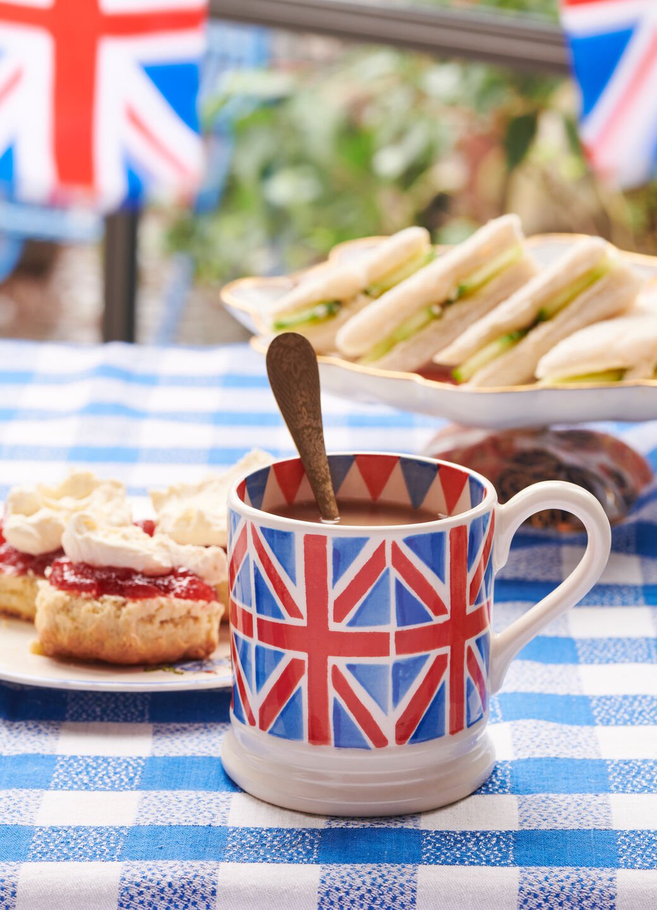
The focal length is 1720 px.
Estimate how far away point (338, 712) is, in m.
0.513
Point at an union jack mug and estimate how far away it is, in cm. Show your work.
Position in the image: (378, 632)
Edge pixels: (271, 802), (479, 474)
Span in the image = √((479 - 271)² + (802 - 474)²) = 388 px
Actual span ≈ 11.7 cm
Depth = focal length × actual span / span in the image = 1720 × 11.7 / 388 = 51.9 cm
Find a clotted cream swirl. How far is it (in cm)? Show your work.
Position in the image: (138, 550)
Edge pixels: (62, 536), (225, 567)
Span in the image = √((225 - 62)² + (567 - 536)²) = 166 px
Actual span ≈ 5.7 cm
Depth = focal length × actual span / span in the image = 1720 × 5.7 / 166 = 59.1 cm
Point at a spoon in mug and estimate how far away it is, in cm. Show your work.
Position in the image: (303, 412)
Edge pixels: (283, 334), (330, 523)
Span in the image = √((330 - 283)² + (523 - 334)²) = 195 px
Actual span ≈ 6.3 cm
Depth = focal length × actual span / span in the image = 1720 × 6.3 / 195 = 55.6 cm
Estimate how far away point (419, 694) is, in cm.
51.6
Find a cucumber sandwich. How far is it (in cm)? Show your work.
Position in the image: (543, 316)
Edge pixels: (454, 378), (621, 261)
Span in the image = √((621 - 454)² + (378 - 261)²) = 204 px
Actual span ≈ 9.2 cm
Depth = focal length × actual span / span in the image = 1720 × 9.2 / 204 = 77.6 cm
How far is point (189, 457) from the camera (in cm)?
84.4
